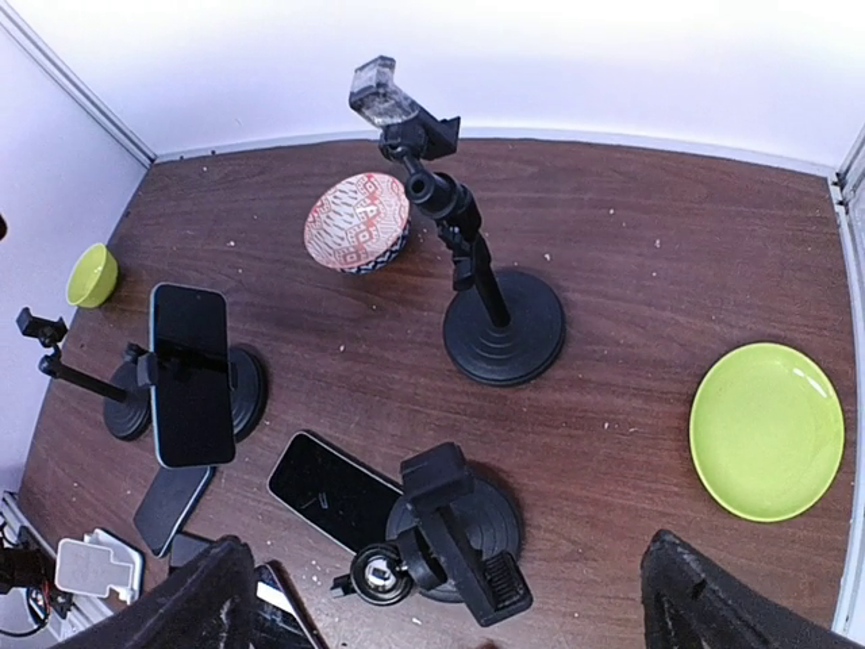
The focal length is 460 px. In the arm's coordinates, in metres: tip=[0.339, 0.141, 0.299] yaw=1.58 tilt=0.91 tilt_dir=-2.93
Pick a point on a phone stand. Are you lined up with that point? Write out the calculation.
Phone stand: pixel (503, 325)
Where the gripper would land if lowered vertically: (535, 541)
Error right in the picture ≈ -0.012 m
Error up in the picture ≈ 0.184 m
Picture right, in the arm's axes = (cos(yaw), sin(yaw)) = (cos(1.58), sin(1.58)) = (-0.009, 1.000)
Picture up, in the arm's axes = (-sin(yaw), cos(yaw)) = (-1.000, -0.009)
Move = error right × picture right + error up × picture up = -0.012 × (-0.009, 1.000) + 0.184 × (-1.000, -0.009) = (-0.184, -0.014) m
Goal = tip + move = (0.339, 0.141) + (-0.184, -0.014) = (0.155, 0.127) m
Distance to move = √((-0.184)² + (-0.014)²) = 0.185 m
Lined up (within 0.02 m)? 0.185 ≥ 0.02, so no
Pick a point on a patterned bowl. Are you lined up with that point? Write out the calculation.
Patterned bowl: pixel (356, 233)
Where the gripper would land if lowered vertically: (535, 541)
Error right in the picture ≈ -0.167 m
Error up in the picture ≈ 0.324 m
Picture right, in the arm's axes = (cos(yaw), sin(yaw)) = (cos(1.58), sin(1.58)) = (-0.009, 1.000)
Picture up, in the arm's axes = (-sin(yaw), cos(yaw)) = (-1.000, -0.009)
Move = error right × picture right + error up × picture up = -0.167 × (-0.009, 1.000) + 0.324 × (-1.000, -0.009) = (-0.322, -0.170) m
Goal = tip + move = (0.339, 0.141) + (-0.322, -0.170) = (0.017, -0.029) m
Distance to move = √((-0.322)² + (-0.170)²) = 0.364 m
Lined up (within 0.02 m)? 0.364 ≥ 0.02, so no
